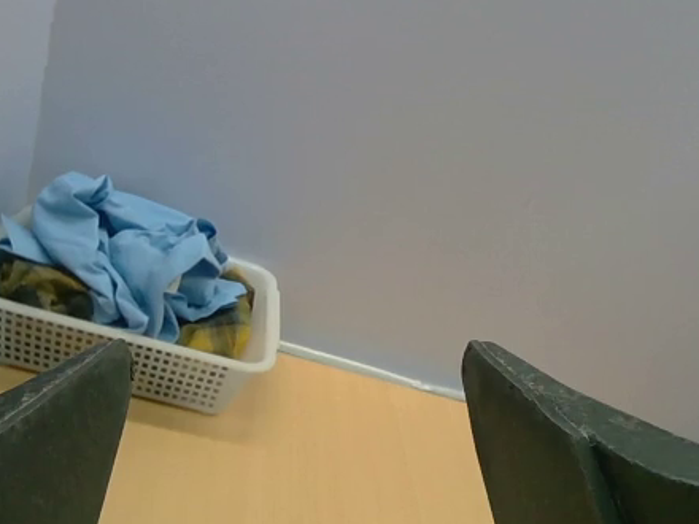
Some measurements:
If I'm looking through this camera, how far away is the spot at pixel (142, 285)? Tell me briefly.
Estimated at 66.4 cm.
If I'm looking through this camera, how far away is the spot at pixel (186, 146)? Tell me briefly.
Estimated at 80.6 cm.
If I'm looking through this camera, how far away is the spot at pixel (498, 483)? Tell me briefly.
Estimated at 12.4 cm.
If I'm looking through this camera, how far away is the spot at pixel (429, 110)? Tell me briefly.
Estimated at 80.1 cm.
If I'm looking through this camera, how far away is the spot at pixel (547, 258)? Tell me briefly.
Estimated at 91.0 cm.
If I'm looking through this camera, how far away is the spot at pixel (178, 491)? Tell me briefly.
Estimated at 60.3 cm.
